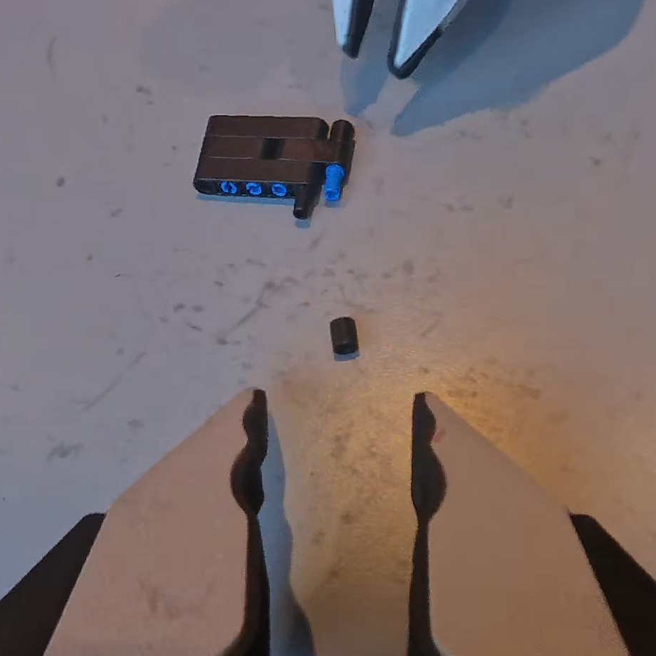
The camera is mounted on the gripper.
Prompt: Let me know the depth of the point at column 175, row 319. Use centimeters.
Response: approx. 17.7cm

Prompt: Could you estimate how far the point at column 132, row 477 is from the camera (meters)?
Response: approx. 0.156m

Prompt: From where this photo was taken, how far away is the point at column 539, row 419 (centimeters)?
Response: approx. 14.8cm

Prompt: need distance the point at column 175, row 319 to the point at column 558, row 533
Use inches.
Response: approx. 5.1in

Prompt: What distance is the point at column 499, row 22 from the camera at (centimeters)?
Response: approx. 21.1cm

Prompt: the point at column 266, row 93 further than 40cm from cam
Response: no

